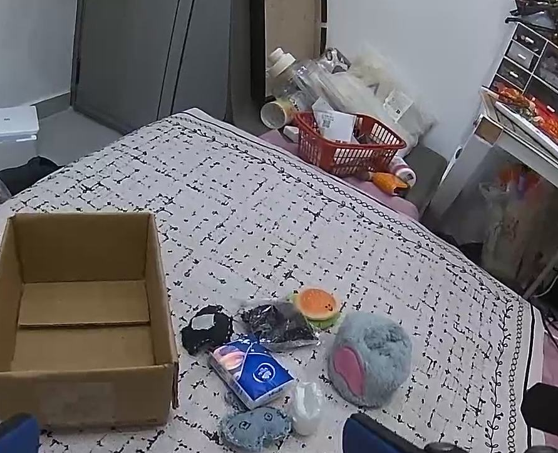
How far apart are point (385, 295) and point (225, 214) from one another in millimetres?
239

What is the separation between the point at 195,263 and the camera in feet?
1.80

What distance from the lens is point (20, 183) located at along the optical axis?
116.4 cm

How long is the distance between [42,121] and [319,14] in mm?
1064

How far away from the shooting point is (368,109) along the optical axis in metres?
1.03

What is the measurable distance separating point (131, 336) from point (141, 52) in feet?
4.16

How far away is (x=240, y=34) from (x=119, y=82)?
0.83 metres

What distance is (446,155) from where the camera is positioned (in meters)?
1.16

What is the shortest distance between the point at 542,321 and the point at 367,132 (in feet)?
1.63

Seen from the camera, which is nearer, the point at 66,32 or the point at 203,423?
the point at 203,423

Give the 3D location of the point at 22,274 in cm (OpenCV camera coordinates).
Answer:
(-27.0, 4.5, 43.9)

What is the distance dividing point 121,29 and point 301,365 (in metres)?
1.40

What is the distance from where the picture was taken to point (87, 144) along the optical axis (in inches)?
59.17

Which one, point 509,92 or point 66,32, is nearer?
point 509,92

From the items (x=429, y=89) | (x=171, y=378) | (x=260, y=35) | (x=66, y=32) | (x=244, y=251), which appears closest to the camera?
(x=171, y=378)

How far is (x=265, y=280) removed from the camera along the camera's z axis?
22.03 inches

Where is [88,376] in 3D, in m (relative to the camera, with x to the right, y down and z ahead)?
(-0.131, 0.103, 0.292)

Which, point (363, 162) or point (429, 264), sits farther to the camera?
point (363, 162)

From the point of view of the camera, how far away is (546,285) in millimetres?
989

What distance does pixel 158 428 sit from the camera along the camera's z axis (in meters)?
0.36

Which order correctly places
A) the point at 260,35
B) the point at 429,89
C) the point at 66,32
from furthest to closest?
the point at 66,32 > the point at 429,89 > the point at 260,35

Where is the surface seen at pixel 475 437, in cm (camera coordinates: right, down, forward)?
(23.3, 22.3, 45.6)

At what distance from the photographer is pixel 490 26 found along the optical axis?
96.1cm
